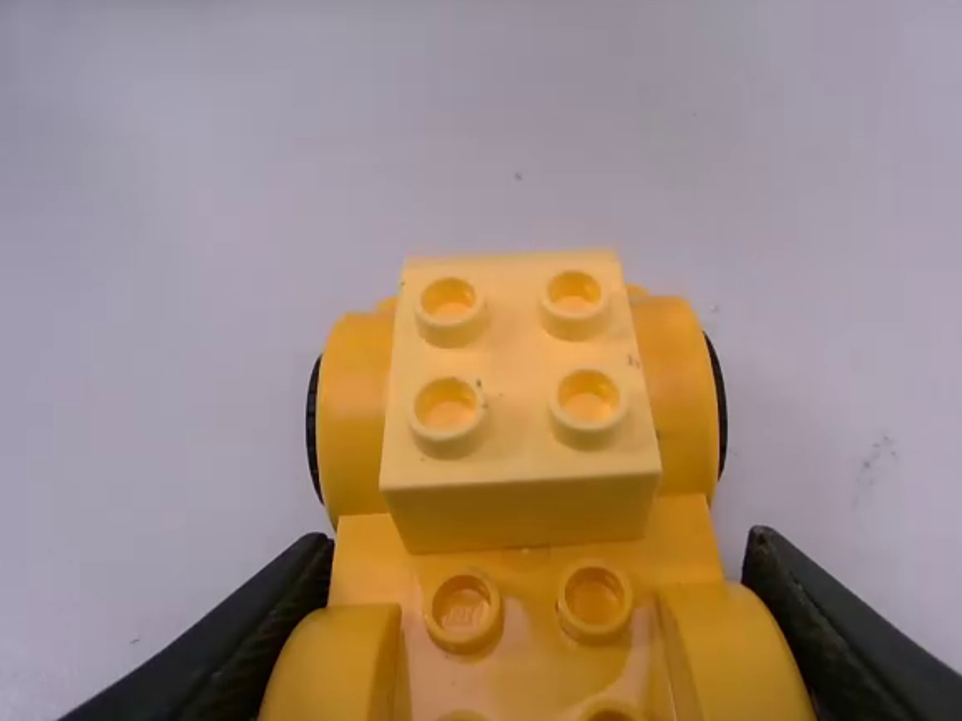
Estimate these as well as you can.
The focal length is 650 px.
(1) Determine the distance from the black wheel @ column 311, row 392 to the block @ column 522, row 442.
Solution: 0.039 m.
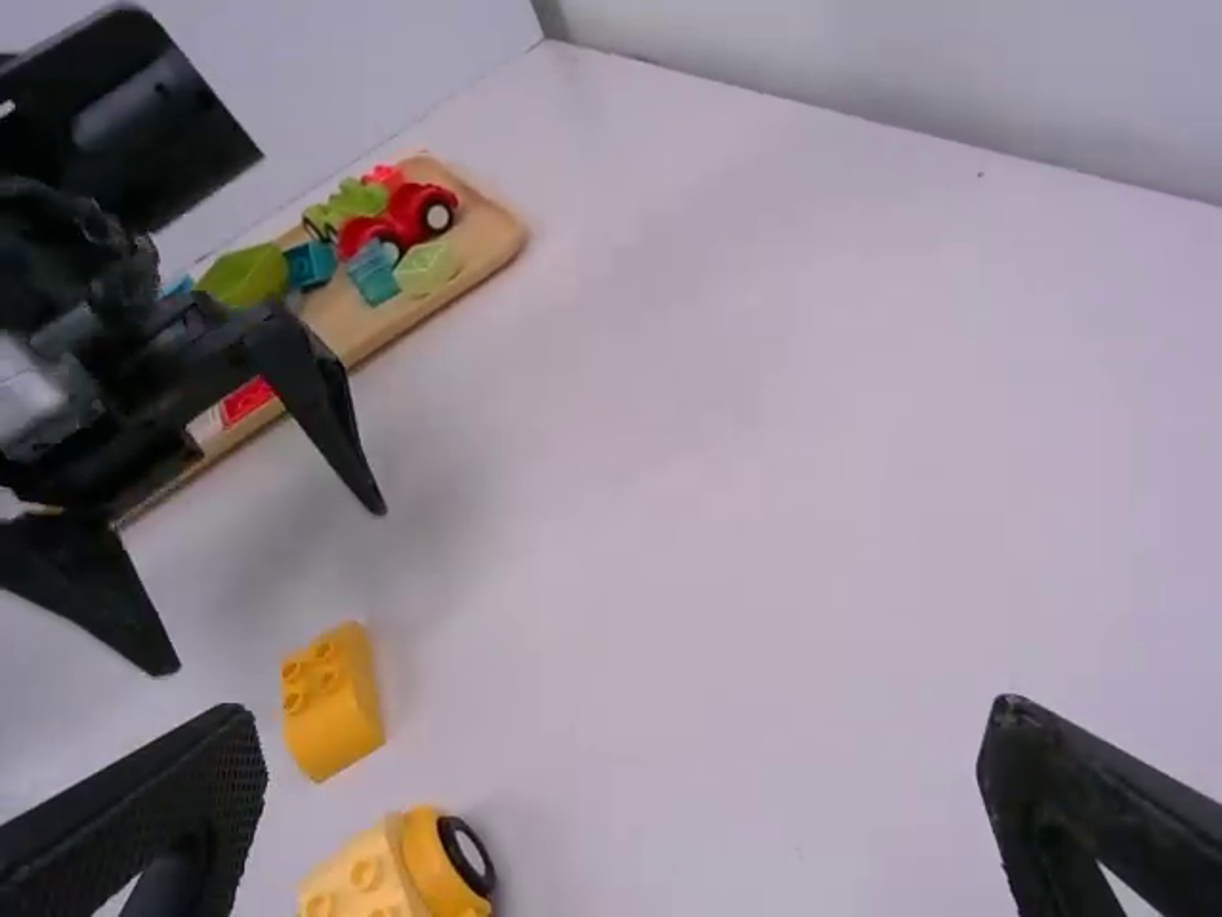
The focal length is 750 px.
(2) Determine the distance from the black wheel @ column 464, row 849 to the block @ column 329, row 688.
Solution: 0.089 m.
